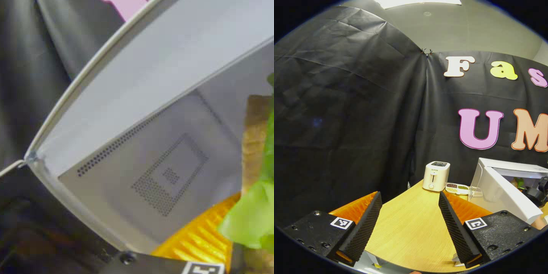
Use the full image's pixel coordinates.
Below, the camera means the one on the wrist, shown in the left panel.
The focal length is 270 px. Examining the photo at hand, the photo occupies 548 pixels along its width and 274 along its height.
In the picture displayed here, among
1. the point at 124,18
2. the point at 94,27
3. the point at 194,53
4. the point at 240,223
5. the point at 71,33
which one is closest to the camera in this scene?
the point at 194,53

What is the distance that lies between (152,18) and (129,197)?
7.54 inches

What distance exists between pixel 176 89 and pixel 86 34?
25.82 inches

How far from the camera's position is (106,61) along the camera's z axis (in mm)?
93

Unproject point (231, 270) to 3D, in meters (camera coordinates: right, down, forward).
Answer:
(0.025, 0.056, 0.080)

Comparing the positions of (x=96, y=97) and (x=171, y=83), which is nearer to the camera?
(x=171, y=83)

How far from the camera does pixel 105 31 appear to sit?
600mm

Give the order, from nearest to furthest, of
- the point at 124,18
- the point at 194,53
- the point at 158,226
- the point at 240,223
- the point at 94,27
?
the point at 194,53 → the point at 240,223 → the point at 158,226 → the point at 124,18 → the point at 94,27

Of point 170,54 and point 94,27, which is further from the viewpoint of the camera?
point 94,27

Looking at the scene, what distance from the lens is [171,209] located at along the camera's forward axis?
0.852 feet

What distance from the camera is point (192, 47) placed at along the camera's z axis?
0.227ft

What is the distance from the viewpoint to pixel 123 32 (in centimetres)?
8.0

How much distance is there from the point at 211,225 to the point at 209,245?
1.5 cm

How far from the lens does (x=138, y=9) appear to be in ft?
1.64

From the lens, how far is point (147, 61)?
0.269 feet

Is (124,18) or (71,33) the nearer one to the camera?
(124,18)

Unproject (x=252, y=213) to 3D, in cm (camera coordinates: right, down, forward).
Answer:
(4.1, 3.6, 9.1)

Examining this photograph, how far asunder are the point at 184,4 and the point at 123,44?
0.091 feet

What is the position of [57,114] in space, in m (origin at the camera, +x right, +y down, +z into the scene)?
(-0.046, -0.010, 0.140)

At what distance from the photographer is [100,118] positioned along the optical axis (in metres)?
0.12

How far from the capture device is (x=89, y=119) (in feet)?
0.40

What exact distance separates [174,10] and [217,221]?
3.92 inches
